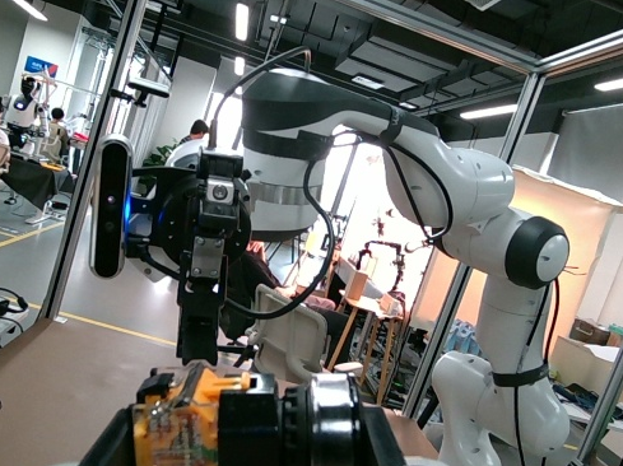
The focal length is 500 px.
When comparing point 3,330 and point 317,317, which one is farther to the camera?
point 317,317

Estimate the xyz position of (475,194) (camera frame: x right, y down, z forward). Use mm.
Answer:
(218, -52, 671)

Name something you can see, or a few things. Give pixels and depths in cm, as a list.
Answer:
- switch (217, 443): 13.6 cm

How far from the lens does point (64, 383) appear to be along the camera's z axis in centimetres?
110.7

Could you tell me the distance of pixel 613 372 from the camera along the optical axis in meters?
1.724

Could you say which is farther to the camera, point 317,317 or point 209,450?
point 317,317

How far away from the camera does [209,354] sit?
0.420 meters

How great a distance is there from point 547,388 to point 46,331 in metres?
1.249

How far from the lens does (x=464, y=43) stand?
4.990ft

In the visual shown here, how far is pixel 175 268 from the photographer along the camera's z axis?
0.405 m

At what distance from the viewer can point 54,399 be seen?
40.75 inches

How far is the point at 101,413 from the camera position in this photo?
1048 millimetres

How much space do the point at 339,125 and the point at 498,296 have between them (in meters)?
0.444

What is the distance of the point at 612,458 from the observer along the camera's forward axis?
6.189ft

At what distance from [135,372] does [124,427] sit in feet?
4.175

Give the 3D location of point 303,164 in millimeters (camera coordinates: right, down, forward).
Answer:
(-9, -72, 523)

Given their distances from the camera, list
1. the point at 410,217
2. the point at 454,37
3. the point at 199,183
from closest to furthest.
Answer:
the point at 199,183
the point at 410,217
the point at 454,37

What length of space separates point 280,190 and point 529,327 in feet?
1.718
